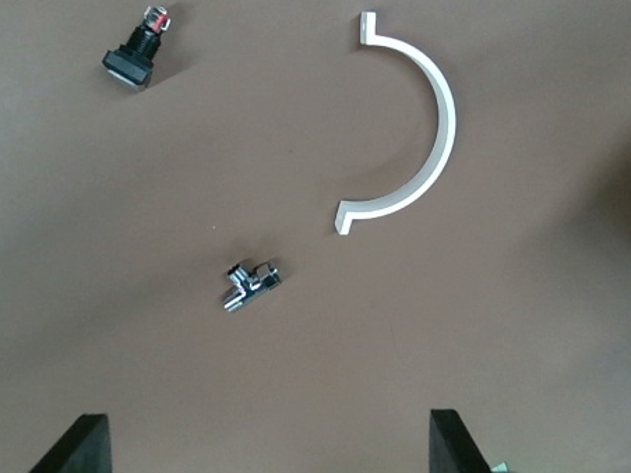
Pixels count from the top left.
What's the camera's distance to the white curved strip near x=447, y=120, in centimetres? Its depth is about 47.1 cm.
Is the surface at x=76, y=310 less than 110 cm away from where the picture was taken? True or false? true
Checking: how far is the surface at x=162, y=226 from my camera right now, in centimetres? About 49.1 cm from the camera.
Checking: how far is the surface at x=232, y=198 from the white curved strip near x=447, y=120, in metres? I get 0.203 m.
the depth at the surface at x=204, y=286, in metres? The surface at x=204, y=286 sits about 0.519 m away.
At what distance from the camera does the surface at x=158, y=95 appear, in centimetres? About 44.7 cm.
